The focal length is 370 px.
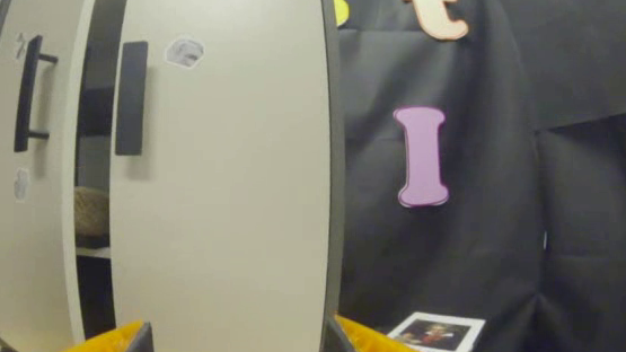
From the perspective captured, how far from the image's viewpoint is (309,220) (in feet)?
1.295

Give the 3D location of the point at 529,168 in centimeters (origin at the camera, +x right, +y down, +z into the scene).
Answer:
(65.2, -2.9, 92.9)

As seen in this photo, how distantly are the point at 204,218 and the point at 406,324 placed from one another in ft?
1.665

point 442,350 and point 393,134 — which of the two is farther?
point 393,134

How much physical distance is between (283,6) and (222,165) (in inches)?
9.28

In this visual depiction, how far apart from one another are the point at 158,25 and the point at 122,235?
11.48 inches

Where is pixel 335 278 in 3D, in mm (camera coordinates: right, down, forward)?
(30, 131, 400)

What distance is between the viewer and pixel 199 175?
376mm

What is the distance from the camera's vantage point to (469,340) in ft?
1.794

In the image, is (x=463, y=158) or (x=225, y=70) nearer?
(x=225, y=70)

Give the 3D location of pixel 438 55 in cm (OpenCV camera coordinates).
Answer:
(38.5, -39.2, 96.6)

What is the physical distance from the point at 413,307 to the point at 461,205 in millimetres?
334

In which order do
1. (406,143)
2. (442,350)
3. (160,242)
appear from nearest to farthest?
(160,242), (442,350), (406,143)

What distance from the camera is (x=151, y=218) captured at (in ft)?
1.196

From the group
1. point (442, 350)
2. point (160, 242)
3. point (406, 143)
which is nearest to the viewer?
point (160, 242)

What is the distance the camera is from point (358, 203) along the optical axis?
920mm

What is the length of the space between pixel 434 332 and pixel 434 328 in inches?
0.73

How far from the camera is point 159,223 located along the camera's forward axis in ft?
1.201

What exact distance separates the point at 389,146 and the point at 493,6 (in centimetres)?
74.4

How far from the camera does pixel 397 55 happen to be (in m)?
0.949

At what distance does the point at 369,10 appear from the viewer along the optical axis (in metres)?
0.997

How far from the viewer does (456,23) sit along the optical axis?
97.9cm

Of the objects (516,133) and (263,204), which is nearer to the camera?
(263,204)
